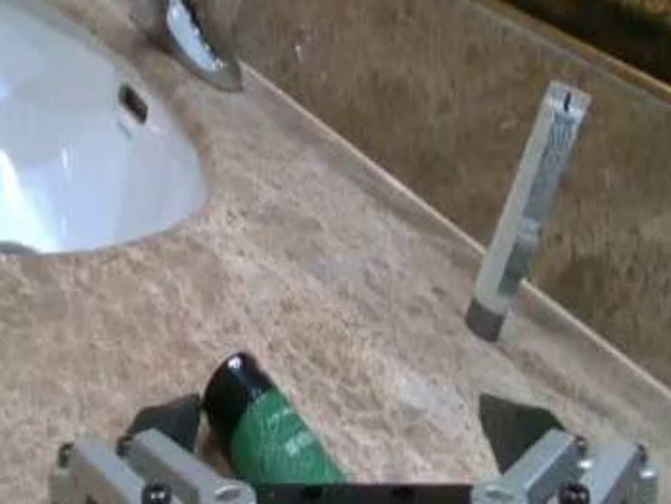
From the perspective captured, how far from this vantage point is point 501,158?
0.464 metres

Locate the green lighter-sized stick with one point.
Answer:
(267,432)

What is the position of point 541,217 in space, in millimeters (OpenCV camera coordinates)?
(113, -15, 348)

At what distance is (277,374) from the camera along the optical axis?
270mm

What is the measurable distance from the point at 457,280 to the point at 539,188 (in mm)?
89

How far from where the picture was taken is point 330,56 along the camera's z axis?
1.817ft

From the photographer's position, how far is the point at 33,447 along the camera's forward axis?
0.195 meters

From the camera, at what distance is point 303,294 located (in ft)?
1.087

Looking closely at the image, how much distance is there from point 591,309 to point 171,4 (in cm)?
38.4

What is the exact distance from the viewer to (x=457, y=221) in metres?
0.490

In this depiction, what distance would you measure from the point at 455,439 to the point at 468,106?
0.246 metres

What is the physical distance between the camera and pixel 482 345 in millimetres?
361

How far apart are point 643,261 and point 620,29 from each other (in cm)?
11.3

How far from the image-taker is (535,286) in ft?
1.492

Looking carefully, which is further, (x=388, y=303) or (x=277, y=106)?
(x=277, y=106)

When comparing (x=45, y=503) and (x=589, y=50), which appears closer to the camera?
(x=45, y=503)

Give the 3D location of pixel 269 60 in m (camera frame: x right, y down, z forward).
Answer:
(-0.065, -0.140, 0.601)

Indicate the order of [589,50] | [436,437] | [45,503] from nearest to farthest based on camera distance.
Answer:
1. [45,503]
2. [436,437]
3. [589,50]
